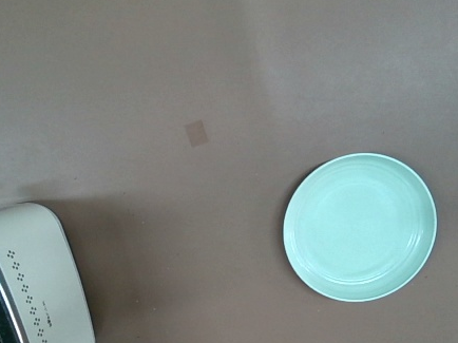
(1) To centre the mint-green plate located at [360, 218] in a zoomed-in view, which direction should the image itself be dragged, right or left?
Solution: left
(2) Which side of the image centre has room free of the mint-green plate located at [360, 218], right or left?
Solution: left
